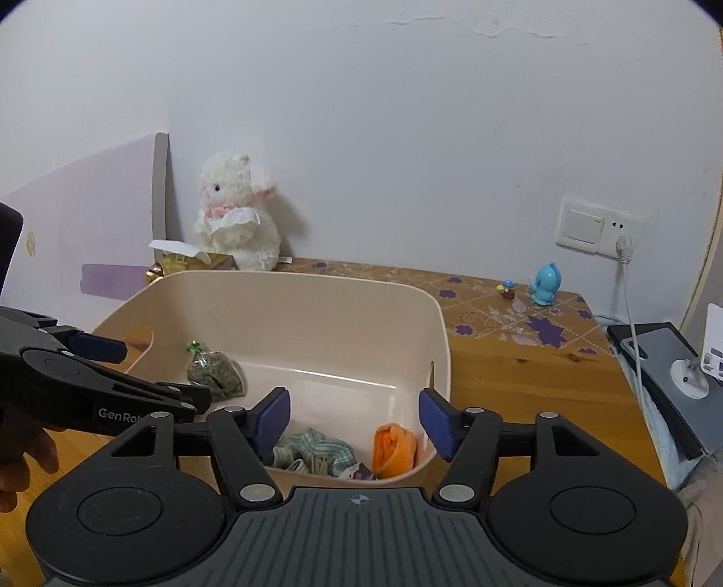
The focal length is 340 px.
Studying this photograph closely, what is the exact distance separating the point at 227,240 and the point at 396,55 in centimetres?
41.8

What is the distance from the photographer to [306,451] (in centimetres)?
24.8

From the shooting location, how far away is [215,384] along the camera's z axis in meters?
0.326

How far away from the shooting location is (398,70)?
0.437m

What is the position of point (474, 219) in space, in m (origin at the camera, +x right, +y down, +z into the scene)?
(0.197, -0.172, 0.548)

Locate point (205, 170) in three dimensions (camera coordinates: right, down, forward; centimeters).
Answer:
(-27.1, -25.9, 50.3)

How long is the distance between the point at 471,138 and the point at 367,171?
0.188 meters

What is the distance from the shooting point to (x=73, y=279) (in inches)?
28.84

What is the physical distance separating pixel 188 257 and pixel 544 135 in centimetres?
61.5

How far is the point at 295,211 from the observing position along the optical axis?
61.5cm

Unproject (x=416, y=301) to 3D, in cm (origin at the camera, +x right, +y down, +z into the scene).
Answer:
(5.0, -1.5, 29.9)

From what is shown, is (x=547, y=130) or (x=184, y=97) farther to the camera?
(x=184, y=97)

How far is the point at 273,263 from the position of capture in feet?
1.957

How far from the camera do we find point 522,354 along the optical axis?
0.407 metres

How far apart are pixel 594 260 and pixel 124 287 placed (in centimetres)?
103.8

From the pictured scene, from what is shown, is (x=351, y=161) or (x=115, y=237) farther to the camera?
(x=115, y=237)

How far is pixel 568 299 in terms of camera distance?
536 millimetres

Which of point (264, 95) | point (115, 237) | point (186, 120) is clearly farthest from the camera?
point (115, 237)

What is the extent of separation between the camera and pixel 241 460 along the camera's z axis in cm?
6.8

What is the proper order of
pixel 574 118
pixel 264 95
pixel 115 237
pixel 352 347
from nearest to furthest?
1. pixel 352 347
2. pixel 574 118
3. pixel 264 95
4. pixel 115 237

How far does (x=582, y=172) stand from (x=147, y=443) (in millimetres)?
643

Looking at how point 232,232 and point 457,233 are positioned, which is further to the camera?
point 457,233

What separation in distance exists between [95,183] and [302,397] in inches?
30.67
